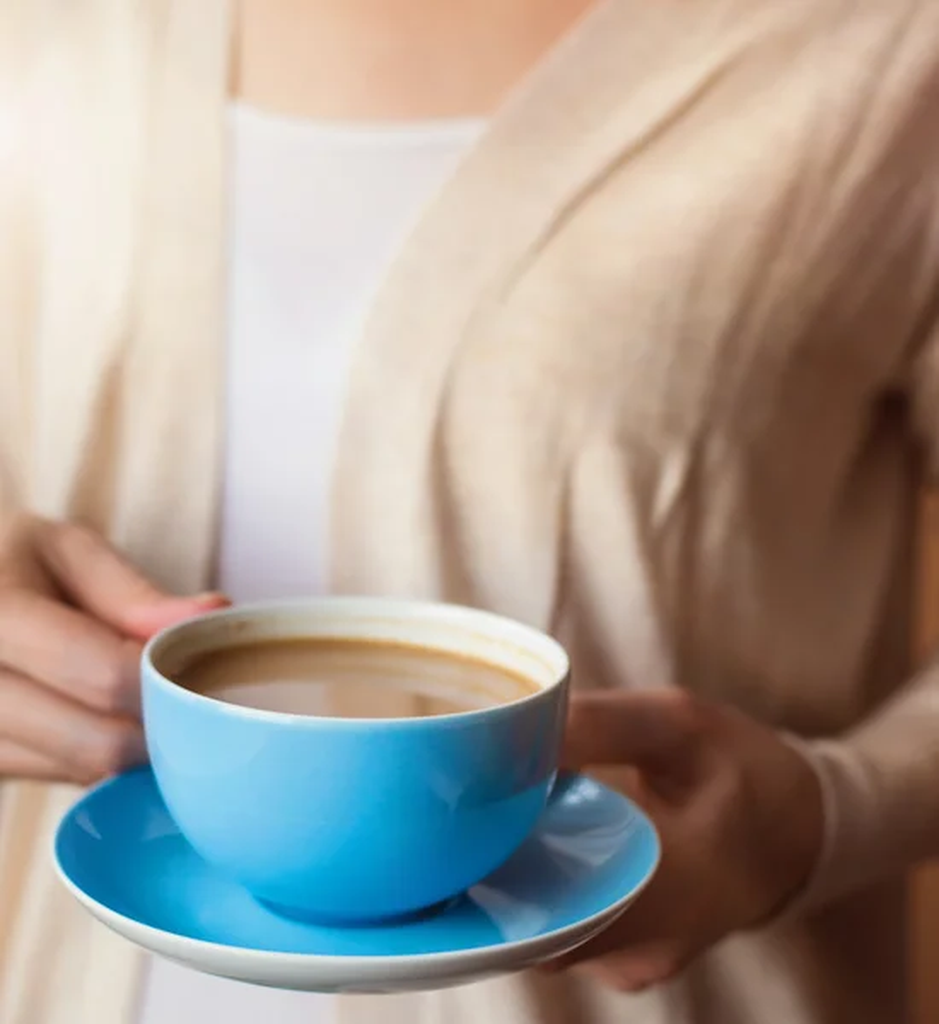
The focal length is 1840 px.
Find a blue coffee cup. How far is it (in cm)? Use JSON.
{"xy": [355, 772], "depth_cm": 42.1}
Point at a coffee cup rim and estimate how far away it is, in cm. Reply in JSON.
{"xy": [379, 613], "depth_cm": 49.1}
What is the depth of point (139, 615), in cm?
53.2
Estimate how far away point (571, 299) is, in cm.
58.5
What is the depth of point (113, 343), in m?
0.60
